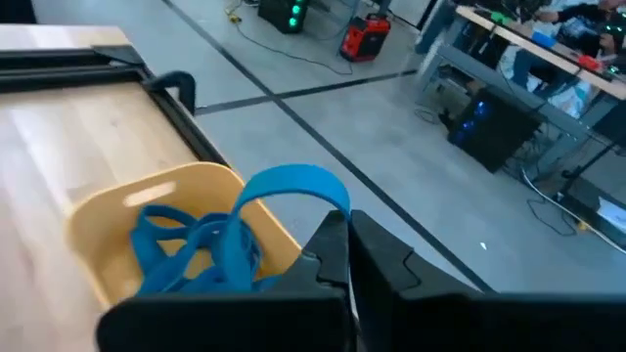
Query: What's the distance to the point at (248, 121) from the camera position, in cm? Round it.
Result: approximately 194 cm
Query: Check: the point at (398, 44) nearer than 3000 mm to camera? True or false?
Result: false
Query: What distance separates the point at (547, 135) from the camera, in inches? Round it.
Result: approximately 96 in
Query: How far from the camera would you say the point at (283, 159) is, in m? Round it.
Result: approximately 1.78 m
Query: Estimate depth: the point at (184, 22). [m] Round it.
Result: approximately 2.72 m
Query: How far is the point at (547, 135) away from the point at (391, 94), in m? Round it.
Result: approximately 1.25 m
